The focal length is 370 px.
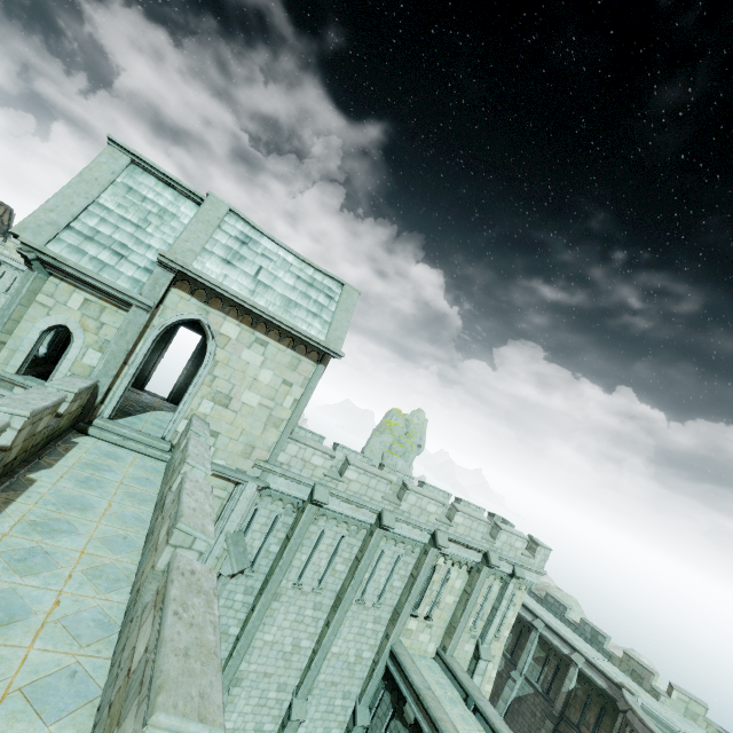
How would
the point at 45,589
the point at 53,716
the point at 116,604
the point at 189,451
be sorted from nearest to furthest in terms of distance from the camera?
the point at 53,716, the point at 45,589, the point at 116,604, the point at 189,451

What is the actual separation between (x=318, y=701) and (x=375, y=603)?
14.4 feet

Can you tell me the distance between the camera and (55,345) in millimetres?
14773

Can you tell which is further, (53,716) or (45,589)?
(45,589)

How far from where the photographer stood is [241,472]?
13.5 metres

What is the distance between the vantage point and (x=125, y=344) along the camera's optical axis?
11.4 meters

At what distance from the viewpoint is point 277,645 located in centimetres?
1477

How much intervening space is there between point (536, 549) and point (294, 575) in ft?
44.7

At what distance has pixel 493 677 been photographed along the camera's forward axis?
65.6 ft

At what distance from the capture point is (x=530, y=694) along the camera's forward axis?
29656mm

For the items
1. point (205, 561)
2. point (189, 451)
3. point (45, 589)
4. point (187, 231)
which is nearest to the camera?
point (45, 589)

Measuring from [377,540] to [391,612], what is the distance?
167 inches

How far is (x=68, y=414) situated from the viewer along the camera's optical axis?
9.49 meters

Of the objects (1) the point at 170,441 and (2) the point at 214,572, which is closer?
(2) the point at 214,572

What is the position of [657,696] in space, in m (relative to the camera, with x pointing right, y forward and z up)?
(21.06, 26.48, -23.88)

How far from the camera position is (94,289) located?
11086mm

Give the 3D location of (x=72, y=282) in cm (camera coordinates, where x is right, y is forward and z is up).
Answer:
(-875, 1091, 251)

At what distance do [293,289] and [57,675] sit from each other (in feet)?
37.9

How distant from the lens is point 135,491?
30.0 ft

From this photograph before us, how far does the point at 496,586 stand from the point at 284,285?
745 inches

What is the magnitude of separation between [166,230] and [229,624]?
1473 centimetres

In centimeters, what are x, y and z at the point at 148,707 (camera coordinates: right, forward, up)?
(-172, 289, -269)

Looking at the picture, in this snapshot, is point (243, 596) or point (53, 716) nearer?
point (53, 716)
